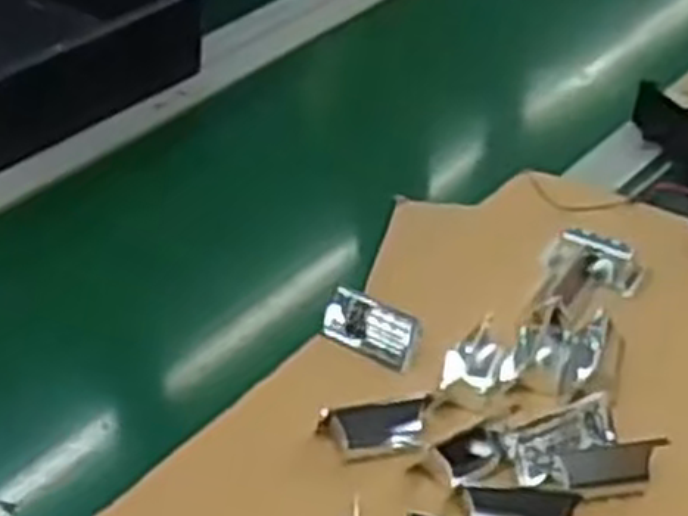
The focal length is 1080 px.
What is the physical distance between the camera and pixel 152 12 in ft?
3.140

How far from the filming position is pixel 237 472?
614 mm

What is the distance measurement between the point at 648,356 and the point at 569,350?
1.82 inches

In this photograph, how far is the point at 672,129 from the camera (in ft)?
3.068

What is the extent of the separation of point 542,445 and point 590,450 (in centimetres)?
2.4

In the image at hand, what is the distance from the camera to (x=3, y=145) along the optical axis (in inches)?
34.72

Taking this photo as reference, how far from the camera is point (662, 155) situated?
36.88 inches

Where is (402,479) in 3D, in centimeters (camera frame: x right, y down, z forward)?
(3.1, 12.4, 61.9)

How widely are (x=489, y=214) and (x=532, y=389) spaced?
0.620 feet

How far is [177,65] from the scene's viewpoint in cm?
101.0

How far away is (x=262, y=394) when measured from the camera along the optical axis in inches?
25.41

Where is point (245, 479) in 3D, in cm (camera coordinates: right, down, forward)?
(-5.7, 12.6, 61.1)

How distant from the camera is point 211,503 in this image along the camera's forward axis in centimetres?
59.7

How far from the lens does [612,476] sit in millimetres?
619

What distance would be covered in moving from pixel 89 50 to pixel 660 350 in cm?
51.3

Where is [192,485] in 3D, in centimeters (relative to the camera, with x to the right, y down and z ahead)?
(-8.6, 12.9, 60.5)

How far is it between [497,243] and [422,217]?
56 millimetres
